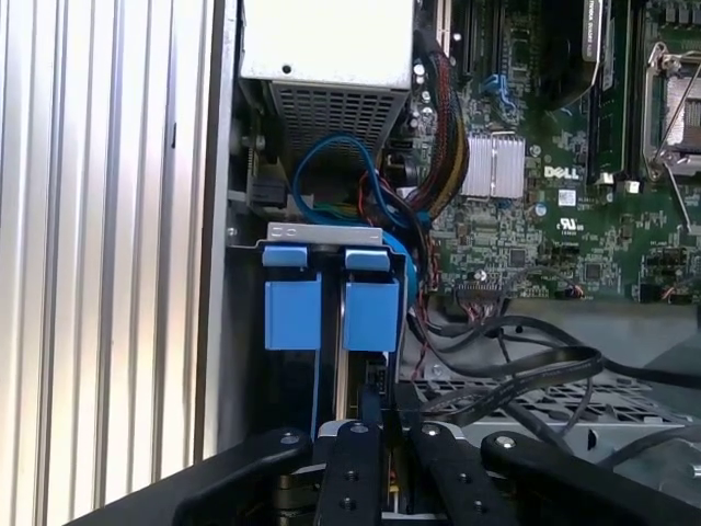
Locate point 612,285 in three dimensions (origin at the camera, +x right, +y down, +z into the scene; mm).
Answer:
(193, 13, 316)

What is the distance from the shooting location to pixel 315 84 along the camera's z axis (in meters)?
0.157

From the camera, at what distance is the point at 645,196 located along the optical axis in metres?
0.316

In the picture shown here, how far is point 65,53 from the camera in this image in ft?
1.012

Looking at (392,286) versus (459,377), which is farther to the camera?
(459,377)

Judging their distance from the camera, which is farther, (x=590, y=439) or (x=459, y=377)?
(x=459, y=377)

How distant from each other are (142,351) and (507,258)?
0.274 m

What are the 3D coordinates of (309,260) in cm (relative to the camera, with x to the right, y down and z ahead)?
(-1.6, -0.3, 16.8)

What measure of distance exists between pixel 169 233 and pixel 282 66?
7.88 inches

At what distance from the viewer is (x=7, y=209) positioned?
30.7 centimetres

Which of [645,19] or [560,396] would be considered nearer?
[560,396]

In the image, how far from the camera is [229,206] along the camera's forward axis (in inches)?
6.34

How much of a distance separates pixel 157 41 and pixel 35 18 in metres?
0.084

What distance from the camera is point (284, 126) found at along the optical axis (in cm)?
20.1

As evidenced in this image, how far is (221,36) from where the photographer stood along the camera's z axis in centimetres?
15.2

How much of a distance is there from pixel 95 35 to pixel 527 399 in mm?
390

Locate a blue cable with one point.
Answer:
(319, 148)

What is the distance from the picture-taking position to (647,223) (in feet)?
1.039
